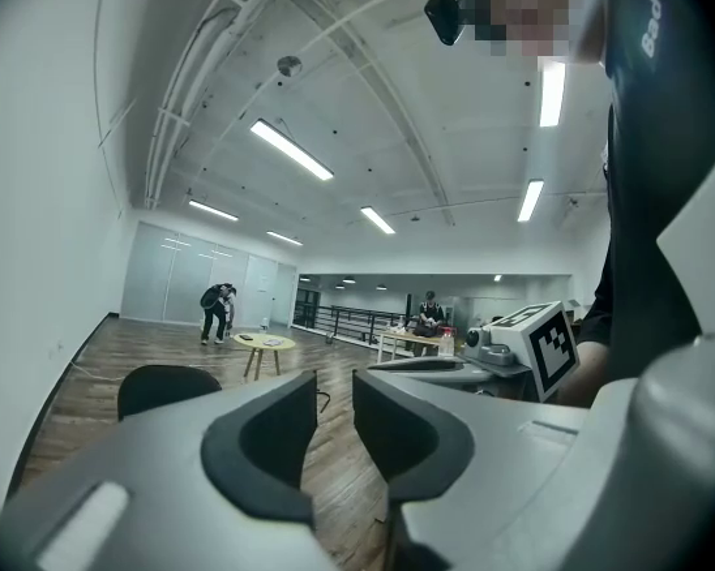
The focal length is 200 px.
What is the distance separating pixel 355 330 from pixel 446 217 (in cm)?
378.3

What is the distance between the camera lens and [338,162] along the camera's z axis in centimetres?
308.5

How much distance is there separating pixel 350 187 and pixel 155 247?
4694mm

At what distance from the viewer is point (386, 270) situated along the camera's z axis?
518.1 cm

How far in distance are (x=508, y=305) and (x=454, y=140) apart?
397.2 centimetres

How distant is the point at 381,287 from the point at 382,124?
3925 mm

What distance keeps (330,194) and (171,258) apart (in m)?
4.157

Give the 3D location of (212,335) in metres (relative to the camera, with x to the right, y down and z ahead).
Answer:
(-3.132, 1.146, 3.560)

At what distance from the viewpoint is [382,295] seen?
5.425 metres

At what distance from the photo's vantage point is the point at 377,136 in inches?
95.82

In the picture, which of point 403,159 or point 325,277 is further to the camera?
point 325,277

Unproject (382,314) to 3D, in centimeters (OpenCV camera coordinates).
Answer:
(67.7, 77.7, 520.6)

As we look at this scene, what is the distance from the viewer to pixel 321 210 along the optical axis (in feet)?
16.482

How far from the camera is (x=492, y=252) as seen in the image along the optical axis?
3.942 m

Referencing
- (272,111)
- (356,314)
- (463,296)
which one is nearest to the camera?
(272,111)

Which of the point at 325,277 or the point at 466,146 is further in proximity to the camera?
the point at 325,277

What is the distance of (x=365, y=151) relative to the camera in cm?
279.0

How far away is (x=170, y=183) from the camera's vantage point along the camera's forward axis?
309.3 centimetres

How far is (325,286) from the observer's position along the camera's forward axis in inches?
246.70

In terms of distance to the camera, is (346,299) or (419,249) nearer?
(419,249)

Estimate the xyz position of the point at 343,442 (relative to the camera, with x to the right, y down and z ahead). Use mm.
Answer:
(-80, 1296, 1388)

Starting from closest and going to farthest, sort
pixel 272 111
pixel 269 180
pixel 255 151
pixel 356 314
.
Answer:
pixel 272 111 → pixel 255 151 → pixel 269 180 → pixel 356 314

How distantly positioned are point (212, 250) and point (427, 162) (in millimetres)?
5302
